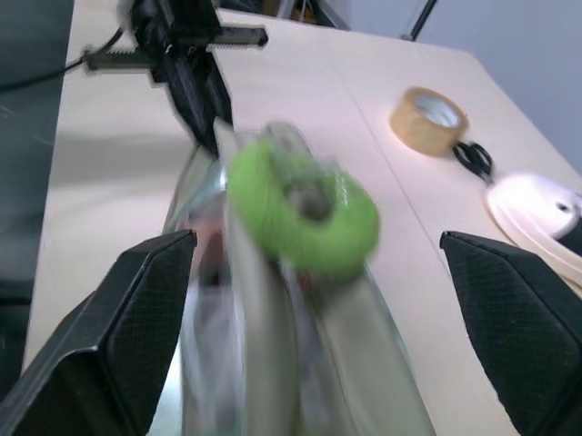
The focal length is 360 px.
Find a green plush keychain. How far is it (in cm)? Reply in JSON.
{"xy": [267, 217], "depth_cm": 12.9}
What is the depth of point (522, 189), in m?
0.452
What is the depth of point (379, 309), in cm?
13.6
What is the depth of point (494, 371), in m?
0.077
